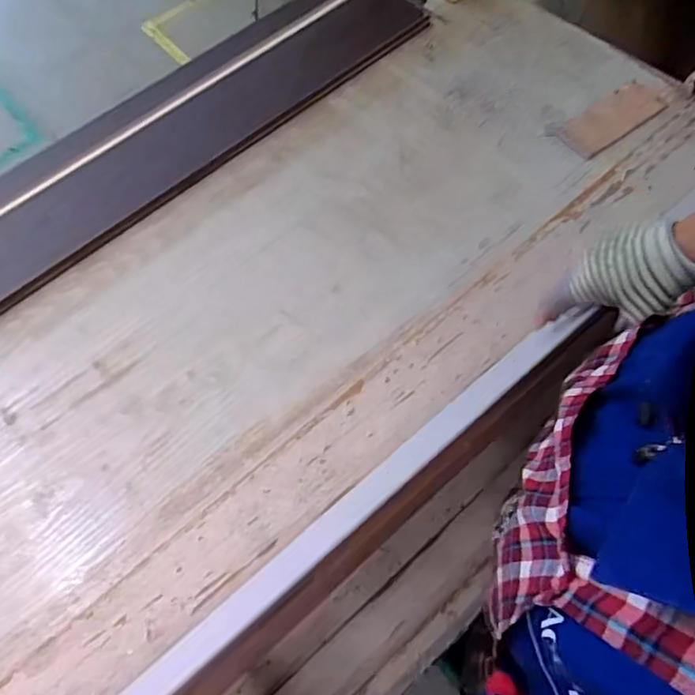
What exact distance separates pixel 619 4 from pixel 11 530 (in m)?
1.619

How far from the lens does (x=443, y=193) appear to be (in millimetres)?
864

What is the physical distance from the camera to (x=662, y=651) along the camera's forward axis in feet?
0.723

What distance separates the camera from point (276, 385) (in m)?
0.721

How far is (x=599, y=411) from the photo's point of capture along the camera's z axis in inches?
13.56

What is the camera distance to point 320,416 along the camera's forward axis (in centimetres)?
69.7

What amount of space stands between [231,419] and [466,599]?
33.4 centimetres

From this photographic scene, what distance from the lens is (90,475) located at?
691 mm

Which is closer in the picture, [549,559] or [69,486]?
[549,559]

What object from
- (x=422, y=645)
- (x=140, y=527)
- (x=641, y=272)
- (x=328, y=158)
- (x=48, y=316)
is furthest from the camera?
(x=328, y=158)

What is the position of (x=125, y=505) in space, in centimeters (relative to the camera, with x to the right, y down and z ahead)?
(-25.8, 18.3, 67.2)

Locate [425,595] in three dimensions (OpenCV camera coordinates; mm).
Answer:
(79, 252, 588)

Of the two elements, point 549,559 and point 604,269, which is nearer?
point 549,559

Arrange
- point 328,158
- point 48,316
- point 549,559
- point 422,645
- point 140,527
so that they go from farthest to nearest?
point 328,158
point 48,316
point 140,527
point 422,645
point 549,559

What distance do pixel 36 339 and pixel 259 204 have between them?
36.9 centimetres

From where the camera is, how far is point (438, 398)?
694 mm

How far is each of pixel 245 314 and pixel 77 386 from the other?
23.4cm

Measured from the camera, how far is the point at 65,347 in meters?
0.779

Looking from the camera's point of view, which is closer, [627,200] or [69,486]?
[69,486]

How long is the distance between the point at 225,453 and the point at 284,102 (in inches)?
27.56

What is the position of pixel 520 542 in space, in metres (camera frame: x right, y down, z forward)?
(0.101, 0.114, 0.338)

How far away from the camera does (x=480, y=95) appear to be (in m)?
1.003

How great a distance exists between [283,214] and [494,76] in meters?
0.489
